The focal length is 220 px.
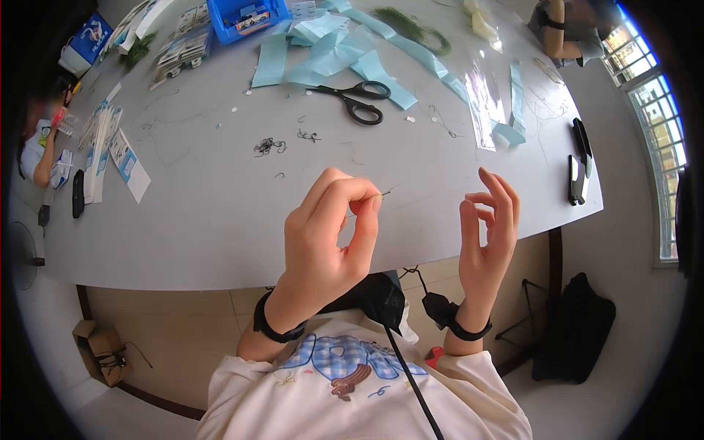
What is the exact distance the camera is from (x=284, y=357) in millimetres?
251

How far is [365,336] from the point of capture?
333mm

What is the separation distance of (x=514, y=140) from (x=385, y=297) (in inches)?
14.85

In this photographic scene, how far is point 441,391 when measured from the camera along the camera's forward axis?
0.629ft

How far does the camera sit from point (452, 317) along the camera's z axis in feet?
0.877

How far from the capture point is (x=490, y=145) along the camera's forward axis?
0.958ft

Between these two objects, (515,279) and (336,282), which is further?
(515,279)

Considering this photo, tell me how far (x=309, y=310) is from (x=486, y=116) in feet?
1.263

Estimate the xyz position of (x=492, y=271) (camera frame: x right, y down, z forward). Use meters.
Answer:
(0.134, 0.048, 0.179)

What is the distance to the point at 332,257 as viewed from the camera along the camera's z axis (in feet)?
0.477

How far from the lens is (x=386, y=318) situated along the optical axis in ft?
1.263

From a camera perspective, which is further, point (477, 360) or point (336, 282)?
point (477, 360)

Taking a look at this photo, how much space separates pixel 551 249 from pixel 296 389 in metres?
1.969

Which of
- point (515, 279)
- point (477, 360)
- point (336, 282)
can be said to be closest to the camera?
point (336, 282)

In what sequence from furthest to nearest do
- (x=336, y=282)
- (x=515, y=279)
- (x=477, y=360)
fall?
(x=515, y=279) → (x=477, y=360) → (x=336, y=282)

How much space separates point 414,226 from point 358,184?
0.475 feet

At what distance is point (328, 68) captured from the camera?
0.265 metres

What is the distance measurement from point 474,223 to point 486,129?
0.707 feet

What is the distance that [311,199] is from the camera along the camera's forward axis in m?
0.145

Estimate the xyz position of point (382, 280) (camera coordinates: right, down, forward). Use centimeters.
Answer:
(6.2, 11.9, 43.7)

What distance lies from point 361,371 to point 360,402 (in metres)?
0.048

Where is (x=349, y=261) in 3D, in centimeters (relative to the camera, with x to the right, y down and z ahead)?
(-0.1, 2.8, 15.5)
